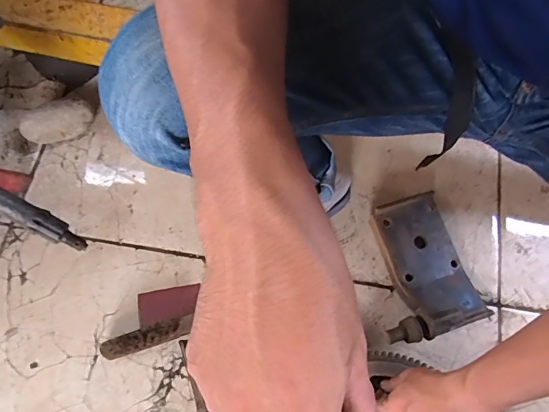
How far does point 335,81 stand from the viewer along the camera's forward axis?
1.099 feet

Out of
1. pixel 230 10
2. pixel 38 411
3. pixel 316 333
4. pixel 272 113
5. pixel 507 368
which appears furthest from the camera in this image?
pixel 38 411

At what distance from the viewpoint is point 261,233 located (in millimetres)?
161

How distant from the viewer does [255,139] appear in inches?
6.79

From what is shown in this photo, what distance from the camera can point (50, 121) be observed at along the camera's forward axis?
72.6cm

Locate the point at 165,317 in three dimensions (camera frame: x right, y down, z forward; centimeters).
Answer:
(-16.5, 16.8, 63.0)

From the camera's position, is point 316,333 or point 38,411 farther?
point 38,411

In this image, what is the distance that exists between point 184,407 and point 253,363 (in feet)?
1.70

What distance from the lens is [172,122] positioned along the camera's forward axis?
0.27 metres

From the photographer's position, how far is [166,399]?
611 millimetres

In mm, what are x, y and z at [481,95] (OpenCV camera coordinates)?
(204, -109, 412)

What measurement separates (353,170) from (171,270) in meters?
0.34

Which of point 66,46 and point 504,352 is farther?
point 66,46

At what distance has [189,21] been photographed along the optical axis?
0.20 meters

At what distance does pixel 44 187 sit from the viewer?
73.8 cm

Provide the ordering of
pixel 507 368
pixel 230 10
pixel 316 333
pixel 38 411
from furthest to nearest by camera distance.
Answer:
pixel 38 411 > pixel 507 368 > pixel 230 10 > pixel 316 333

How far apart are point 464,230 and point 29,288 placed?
70.8 centimetres

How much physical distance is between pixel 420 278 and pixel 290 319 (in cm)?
51.2

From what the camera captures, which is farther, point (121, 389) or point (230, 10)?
point (121, 389)

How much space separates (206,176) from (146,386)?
546 millimetres

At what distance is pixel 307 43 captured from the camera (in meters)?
0.31

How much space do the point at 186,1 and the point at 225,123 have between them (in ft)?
0.25

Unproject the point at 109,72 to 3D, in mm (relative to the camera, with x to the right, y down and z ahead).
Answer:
(-108, -87, 272)
